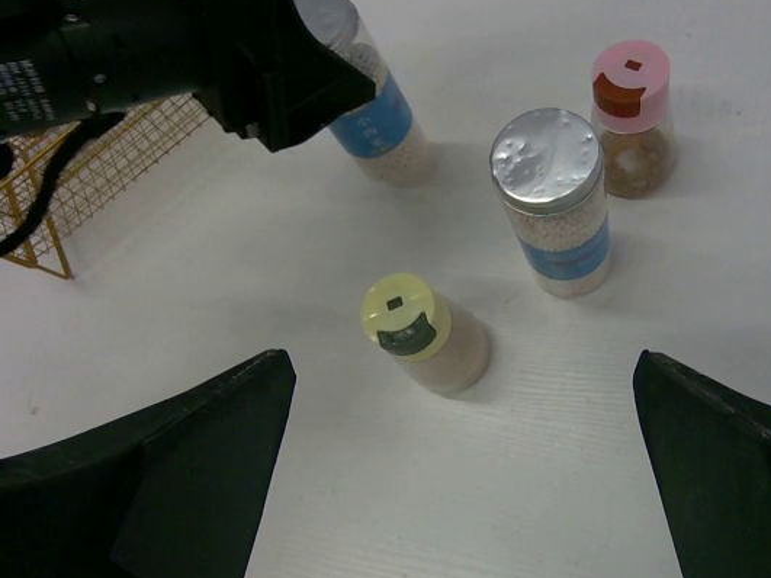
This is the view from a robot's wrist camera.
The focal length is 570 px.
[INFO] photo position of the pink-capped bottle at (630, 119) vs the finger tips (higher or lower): higher
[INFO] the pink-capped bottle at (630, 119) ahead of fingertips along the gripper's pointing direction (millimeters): 224
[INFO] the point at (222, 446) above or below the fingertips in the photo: below
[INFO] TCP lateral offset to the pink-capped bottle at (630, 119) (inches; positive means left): -4.1
